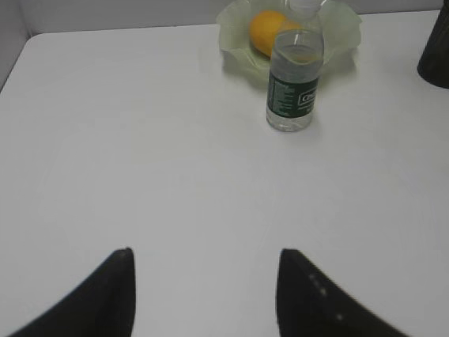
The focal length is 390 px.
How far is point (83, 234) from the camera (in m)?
0.414
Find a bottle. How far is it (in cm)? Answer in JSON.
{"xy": [299, 47], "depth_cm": 42.3}
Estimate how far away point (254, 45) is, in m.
0.606
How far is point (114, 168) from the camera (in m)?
0.477
